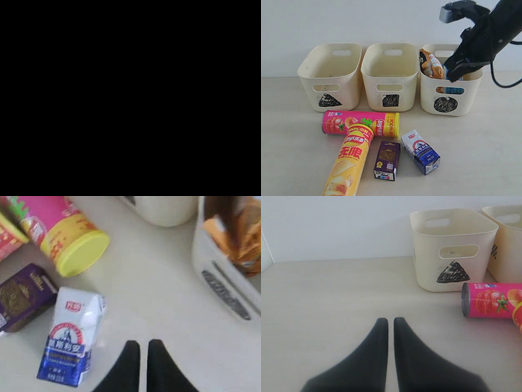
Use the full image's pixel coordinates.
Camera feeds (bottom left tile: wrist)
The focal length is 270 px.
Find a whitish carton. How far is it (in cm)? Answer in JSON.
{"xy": [71, 334], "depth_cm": 28.2}
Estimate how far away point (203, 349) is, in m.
0.321
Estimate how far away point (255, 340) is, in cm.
32.0
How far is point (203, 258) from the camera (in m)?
0.260
